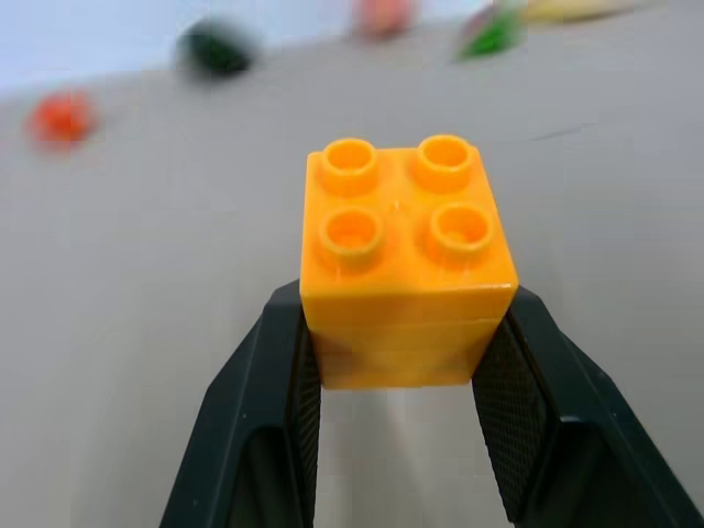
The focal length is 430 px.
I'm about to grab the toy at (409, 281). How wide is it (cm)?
3.3 centimetres.
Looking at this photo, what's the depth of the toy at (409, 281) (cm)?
6.6 centimetres.
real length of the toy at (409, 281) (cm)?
4.6 centimetres.
